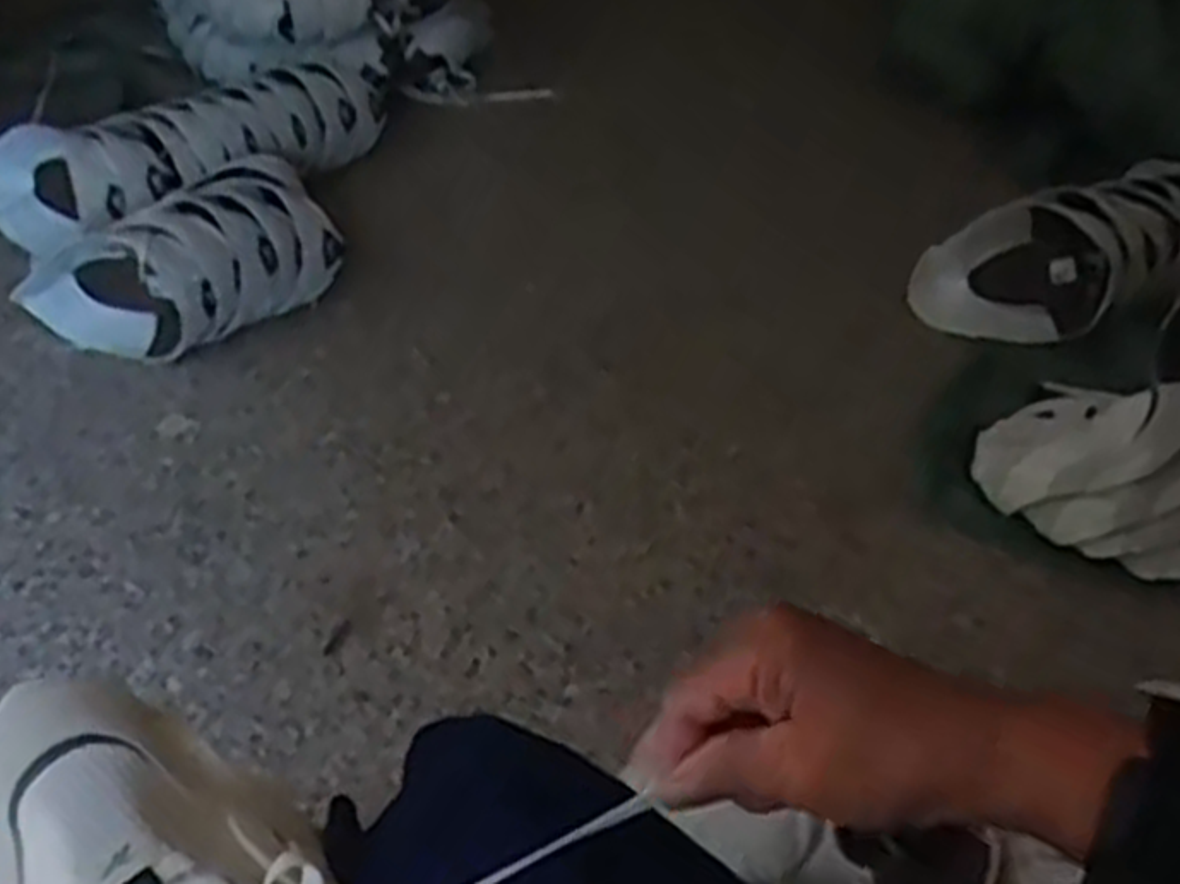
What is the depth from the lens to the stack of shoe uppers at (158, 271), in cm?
141.7
